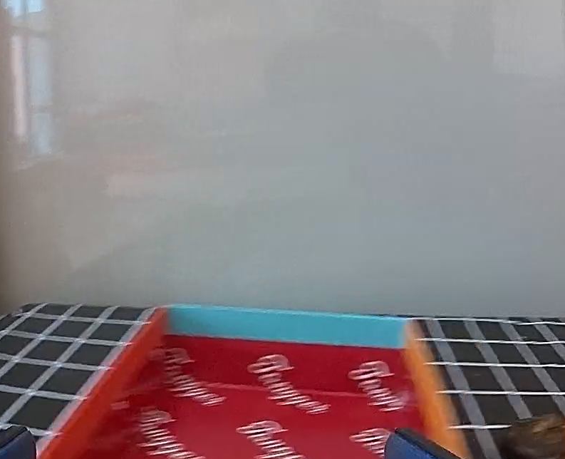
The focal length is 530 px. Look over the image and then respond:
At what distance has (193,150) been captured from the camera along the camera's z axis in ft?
1.781

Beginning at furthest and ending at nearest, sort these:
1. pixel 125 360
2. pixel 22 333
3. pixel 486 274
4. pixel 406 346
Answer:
pixel 486 274, pixel 22 333, pixel 406 346, pixel 125 360

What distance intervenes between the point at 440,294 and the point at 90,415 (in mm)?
421

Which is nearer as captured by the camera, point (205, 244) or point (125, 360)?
point (125, 360)

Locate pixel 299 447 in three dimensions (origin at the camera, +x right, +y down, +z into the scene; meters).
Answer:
(0.012, 0.129, 0.298)

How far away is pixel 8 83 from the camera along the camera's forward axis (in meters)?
0.533

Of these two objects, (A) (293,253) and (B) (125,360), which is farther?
(A) (293,253)

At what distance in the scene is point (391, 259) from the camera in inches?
21.87

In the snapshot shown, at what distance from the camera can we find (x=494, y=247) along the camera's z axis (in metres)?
0.548

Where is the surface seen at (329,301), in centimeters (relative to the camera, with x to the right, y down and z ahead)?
(5.1, 7.6, 56.6)

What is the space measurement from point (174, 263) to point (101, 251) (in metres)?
0.085

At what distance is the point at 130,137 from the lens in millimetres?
542

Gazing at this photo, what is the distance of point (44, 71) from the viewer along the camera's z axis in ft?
1.741

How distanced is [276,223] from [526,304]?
297mm

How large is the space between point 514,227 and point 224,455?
0.407 m

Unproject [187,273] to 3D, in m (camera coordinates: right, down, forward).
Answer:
(-0.102, 0.047, 0.566)

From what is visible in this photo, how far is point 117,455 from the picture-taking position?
0.260 m

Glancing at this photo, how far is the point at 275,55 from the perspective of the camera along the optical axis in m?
0.523

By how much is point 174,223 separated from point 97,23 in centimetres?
23.6

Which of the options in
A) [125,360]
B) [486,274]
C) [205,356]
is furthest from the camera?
[486,274]

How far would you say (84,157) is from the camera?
547 millimetres

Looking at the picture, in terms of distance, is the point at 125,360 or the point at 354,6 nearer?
the point at 125,360

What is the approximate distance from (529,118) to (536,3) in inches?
5.12
